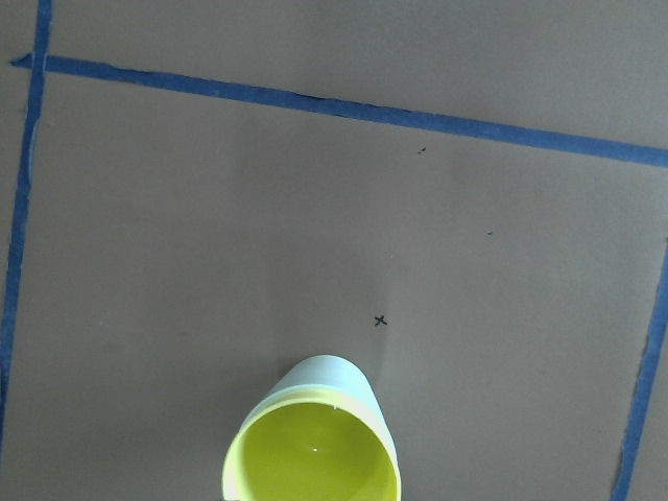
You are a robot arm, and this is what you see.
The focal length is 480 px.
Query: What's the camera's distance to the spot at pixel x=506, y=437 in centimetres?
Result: Looks like 30.2 centimetres.
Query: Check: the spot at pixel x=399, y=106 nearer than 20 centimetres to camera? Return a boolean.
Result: False
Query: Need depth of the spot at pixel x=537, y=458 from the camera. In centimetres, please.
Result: Roughly 30.2 centimetres from the viewpoint.
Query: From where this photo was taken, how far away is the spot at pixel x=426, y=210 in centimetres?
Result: Around 29.3 centimetres.
